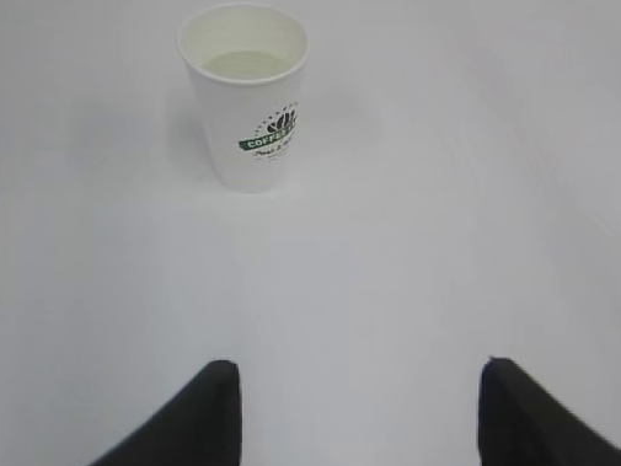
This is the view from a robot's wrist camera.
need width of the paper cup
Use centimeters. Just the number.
7.1
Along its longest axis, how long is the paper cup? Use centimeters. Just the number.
12.9
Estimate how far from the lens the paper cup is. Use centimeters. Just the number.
44.7
